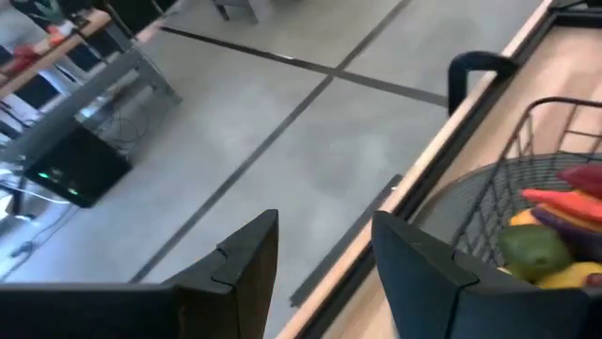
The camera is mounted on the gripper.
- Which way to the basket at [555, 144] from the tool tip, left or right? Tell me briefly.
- Hmm, right.
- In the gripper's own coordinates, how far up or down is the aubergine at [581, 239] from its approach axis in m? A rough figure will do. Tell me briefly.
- 0.09 m down relative to the gripper axis.
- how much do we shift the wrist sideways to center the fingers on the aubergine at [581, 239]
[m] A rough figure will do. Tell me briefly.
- Looks like 0.23 m to the right.
